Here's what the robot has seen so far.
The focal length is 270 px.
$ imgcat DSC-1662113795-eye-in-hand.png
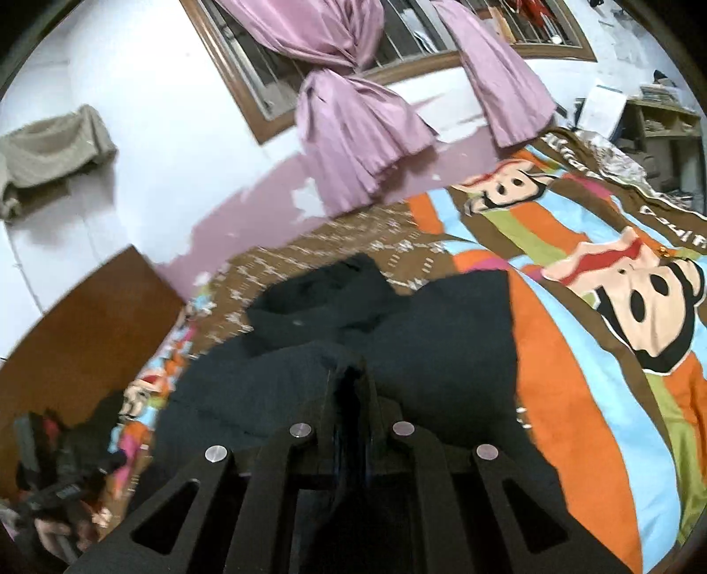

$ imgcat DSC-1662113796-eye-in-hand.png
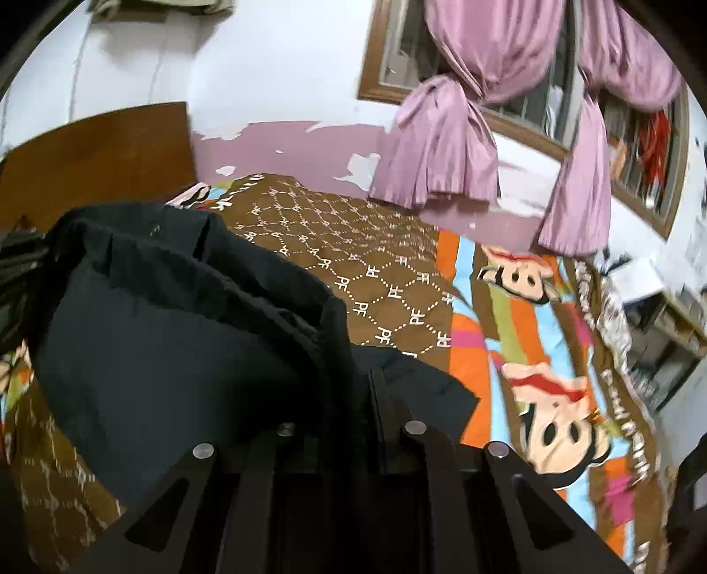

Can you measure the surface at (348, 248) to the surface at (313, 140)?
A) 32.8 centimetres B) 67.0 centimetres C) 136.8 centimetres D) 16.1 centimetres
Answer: B) 67.0 centimetres
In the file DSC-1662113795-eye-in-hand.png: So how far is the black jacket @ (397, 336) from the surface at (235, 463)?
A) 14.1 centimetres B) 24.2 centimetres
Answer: B) 24.2 centimetres
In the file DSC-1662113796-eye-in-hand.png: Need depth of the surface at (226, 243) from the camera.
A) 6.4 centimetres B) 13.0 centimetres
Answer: B) 13.0 centimetres
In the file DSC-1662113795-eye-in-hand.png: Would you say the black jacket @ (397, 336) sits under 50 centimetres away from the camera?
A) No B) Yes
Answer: B) Yes
